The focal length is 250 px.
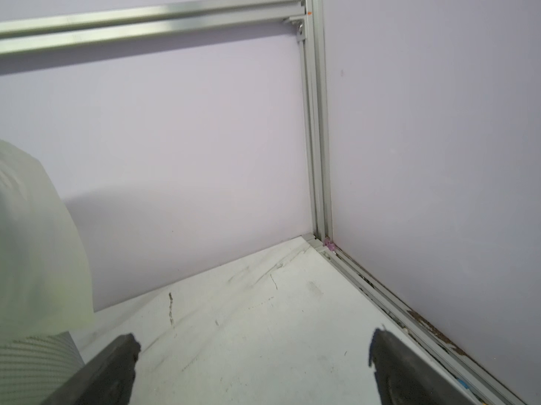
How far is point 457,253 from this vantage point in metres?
0.313

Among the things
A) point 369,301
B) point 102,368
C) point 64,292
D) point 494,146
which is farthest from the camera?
point 369,301

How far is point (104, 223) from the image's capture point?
408 millimetres

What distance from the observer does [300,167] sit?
53.3 cm

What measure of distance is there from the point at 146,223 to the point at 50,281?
11.45 inches

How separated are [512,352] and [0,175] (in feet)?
1.515

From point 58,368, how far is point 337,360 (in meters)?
0.271

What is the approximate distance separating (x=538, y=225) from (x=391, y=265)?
205 millimetres

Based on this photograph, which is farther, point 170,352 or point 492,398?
point 170,352

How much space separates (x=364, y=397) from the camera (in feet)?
0.864

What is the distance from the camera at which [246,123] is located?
458mm

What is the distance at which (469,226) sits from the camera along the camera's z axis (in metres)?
0.292

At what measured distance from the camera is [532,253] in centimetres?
24.7

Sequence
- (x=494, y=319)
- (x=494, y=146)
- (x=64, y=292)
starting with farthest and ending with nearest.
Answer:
1. (x=494, y=319)
2. (x=494, y=146)
3. (x=64, y=292)

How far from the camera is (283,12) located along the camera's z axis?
0.399 metres

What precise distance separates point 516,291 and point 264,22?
462 mm

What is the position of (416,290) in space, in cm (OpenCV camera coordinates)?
(21.3, 12.2, 38.7)

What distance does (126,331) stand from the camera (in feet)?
1.193

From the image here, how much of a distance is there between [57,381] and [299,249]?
0.395 m

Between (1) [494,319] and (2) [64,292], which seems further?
(1) [494,319]

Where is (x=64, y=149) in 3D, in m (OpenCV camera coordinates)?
(-0.313, -0.075, 0.354)

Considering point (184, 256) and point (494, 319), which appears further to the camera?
point (184, 256)

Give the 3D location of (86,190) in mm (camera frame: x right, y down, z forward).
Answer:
(-300, -18, 382)
